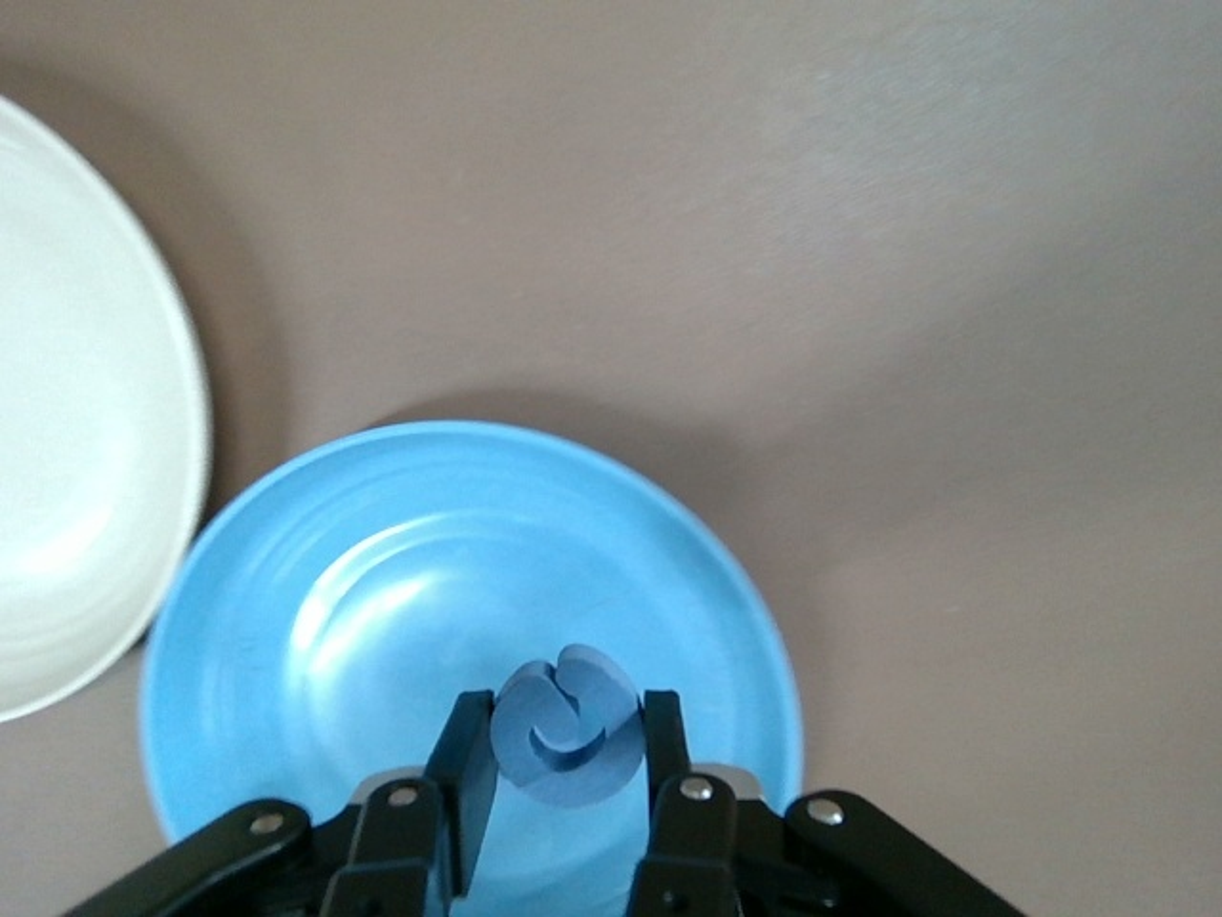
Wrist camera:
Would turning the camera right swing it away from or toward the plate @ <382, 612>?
Away from

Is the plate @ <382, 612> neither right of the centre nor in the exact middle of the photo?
Yes

